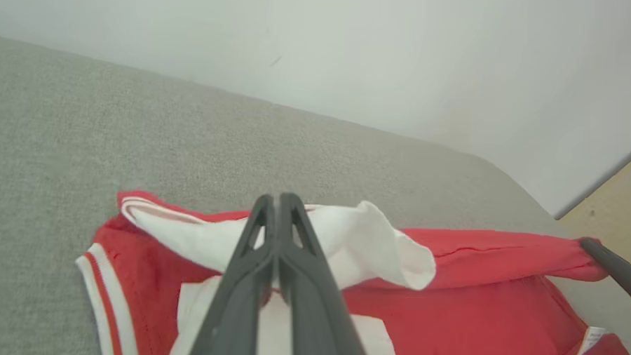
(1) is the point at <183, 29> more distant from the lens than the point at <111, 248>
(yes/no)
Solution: Yes
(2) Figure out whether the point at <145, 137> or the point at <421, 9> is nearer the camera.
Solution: I'd say the point at <145, 137>.
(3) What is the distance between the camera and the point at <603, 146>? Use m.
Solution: Estimated at 1.069 m.
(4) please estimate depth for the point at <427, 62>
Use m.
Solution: The depth is 0.676 m.
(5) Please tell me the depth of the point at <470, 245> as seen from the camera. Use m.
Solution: About 0.303 m.
